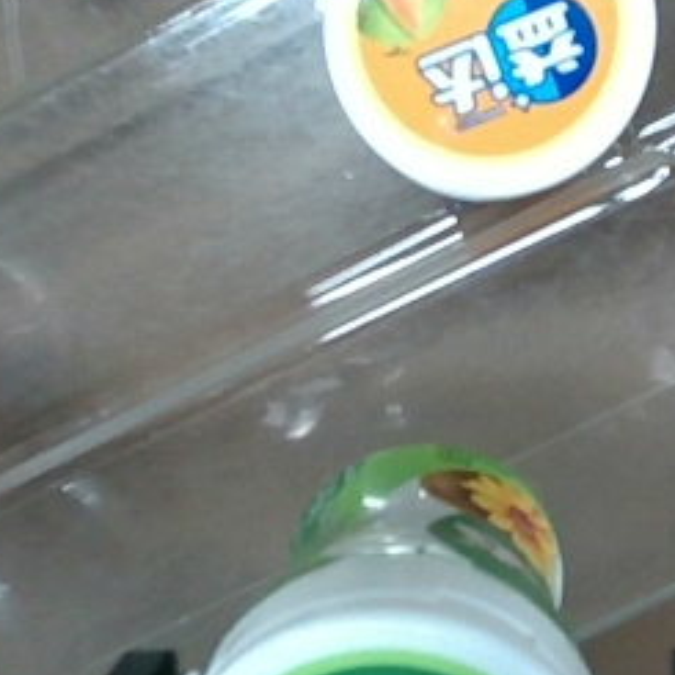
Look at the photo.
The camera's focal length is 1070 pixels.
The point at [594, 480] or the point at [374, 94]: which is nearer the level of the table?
The point at [594, 480] is lower.
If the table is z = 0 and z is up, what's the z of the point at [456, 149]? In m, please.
Its height is 0.169 m.
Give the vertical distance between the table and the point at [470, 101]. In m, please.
Its height is 0.170 m.
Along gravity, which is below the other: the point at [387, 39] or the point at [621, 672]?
The point at [621, 672] is lower.
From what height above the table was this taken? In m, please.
The camera is at 0.347 m.
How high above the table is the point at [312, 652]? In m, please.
It's 0.233 m up.
